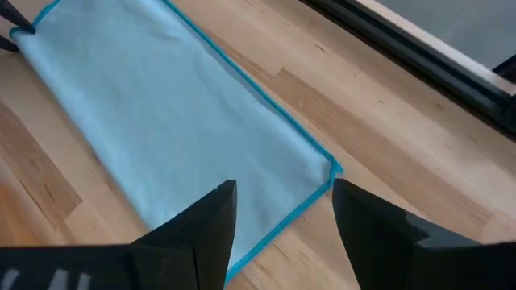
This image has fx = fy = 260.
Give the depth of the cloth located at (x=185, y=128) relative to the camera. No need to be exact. 11 inches.
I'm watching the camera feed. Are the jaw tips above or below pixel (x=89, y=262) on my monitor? In the camera image, the jaw tips are above pixel (x=89, y=262).
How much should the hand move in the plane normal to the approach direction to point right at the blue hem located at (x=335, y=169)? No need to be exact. Right by 2 inches / down by 2 inches.
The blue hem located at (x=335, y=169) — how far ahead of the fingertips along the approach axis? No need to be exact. 5 inches.
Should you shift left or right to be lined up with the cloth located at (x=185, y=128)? Left.
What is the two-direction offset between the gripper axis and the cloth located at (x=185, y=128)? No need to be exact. Left by 4 inches / down by 1 inch.
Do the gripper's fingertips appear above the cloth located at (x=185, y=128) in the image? No.
